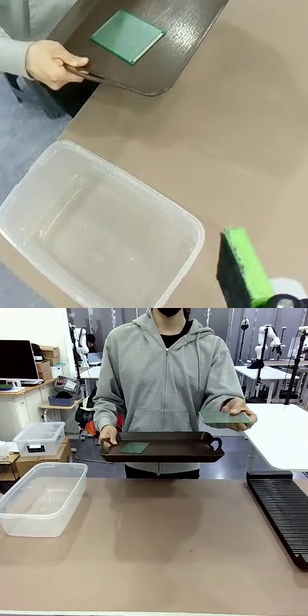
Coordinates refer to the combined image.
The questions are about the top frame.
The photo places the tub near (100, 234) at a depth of 761 mm.
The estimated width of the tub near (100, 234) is 216 mm.
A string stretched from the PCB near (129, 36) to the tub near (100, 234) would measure 364 mm.
